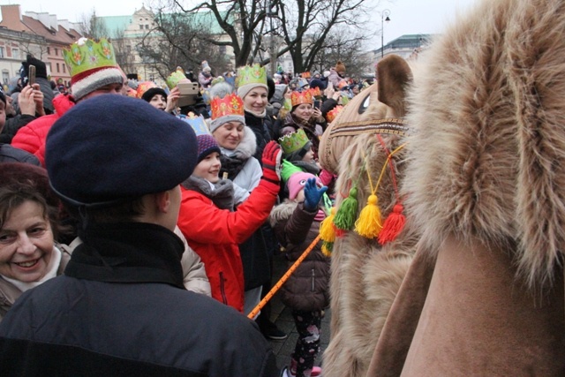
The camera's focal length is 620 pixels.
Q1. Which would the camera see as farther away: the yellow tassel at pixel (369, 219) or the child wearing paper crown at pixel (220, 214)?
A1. The child wearing paper crown is the more distant one.

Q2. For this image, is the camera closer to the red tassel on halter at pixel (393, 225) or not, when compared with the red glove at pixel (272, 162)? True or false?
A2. true

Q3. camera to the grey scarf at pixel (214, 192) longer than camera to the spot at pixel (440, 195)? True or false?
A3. true

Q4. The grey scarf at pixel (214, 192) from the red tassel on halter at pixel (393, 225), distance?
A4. Roughly 1.03 m.

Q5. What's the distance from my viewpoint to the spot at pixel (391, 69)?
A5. Roughly 1.75 m from the viewpoint.

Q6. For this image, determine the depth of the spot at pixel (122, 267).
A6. Roughly 1.54 m.

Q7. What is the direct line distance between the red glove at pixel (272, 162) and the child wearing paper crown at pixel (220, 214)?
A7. Roughly 0.30 m.

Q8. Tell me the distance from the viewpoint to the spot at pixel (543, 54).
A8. About 1.27 m.

